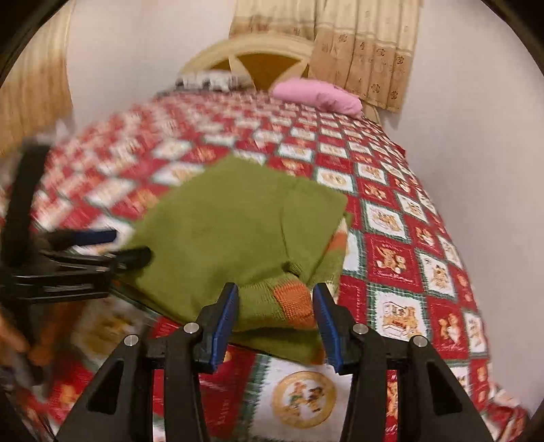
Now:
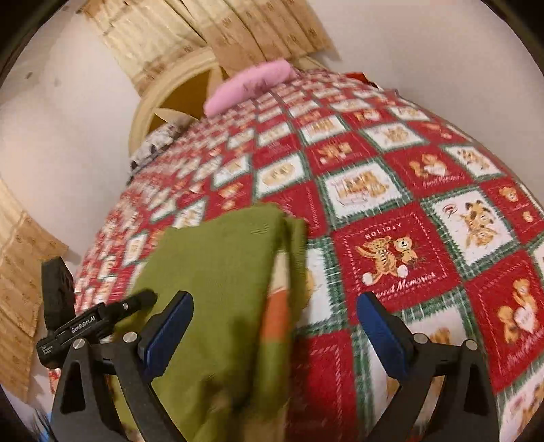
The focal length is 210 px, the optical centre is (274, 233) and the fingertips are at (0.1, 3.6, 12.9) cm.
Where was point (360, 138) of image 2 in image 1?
[393, 195]
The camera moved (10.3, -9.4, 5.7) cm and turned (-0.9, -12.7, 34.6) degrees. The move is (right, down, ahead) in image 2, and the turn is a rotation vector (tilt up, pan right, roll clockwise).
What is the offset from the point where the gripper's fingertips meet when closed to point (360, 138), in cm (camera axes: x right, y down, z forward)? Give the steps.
In image 1: (393, 195)
Lens distortion: too large to triangulate
Depth by eye ≈ 25.9 cm
Right of the camera ≈ 12.4 cm
Down from the camera ≈ -13.6 cm
From the fingertips = (right, down, depth) − fingertips = (12.4, -13.6, 25.9) − (0.1, 3.6, 12.9) = (12.3, -17.2, 13.0) cm
Between the fingers? no
